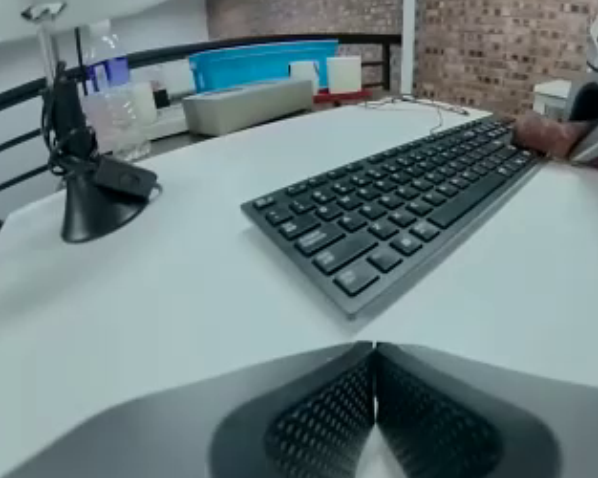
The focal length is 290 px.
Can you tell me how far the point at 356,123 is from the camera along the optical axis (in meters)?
0.440

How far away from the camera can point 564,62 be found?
3.493 ft

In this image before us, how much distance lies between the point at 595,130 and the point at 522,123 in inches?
3.45

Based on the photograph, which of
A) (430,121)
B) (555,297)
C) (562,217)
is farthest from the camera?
(430,121)

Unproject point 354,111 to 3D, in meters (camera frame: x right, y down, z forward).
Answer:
(0.099, -0.243, 0.509)

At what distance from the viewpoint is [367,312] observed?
0.149m

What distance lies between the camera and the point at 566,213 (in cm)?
17.6

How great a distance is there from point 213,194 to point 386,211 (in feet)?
0.590

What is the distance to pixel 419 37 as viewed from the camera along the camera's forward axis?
181.6 cm

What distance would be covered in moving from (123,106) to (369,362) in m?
0.508

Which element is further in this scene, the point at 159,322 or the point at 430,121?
the point at 430,121

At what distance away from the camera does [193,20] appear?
14.390ft

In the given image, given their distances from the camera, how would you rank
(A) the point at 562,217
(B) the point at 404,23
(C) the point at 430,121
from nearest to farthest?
(A) the point at 562,217 → (C) the point at 430,121 → (B) the point at 404,23

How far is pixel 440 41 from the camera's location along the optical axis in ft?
5.550

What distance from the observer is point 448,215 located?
179 mm

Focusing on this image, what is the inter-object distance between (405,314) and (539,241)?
12.1cm

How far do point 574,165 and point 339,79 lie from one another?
0.585 metres

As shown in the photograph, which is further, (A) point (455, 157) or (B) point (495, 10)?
(B) point (495, 10)

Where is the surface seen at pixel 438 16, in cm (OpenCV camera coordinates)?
(97.4, -168.5, 160.6)

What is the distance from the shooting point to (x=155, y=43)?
4195 mm

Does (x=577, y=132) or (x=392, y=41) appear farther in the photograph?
(x=392, y=41)

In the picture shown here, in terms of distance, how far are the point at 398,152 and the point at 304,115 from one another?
30.1 centimetres

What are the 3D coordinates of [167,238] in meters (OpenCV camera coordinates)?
(-0.108, 0.001, 0.239)
